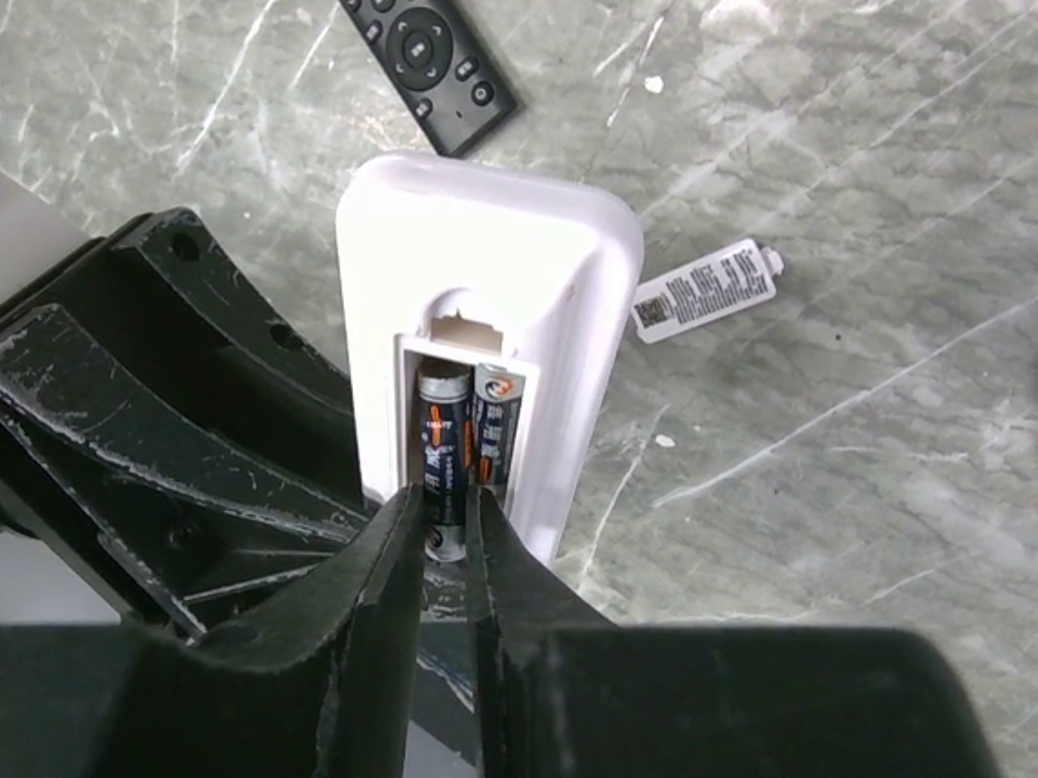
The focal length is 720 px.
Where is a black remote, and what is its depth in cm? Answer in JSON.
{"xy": [429, 51], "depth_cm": 27.9}
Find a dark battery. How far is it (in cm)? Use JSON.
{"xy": [446, 382], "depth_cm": 13.0}
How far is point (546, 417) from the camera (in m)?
0.128
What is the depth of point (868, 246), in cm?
25.0
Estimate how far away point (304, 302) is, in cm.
36.8
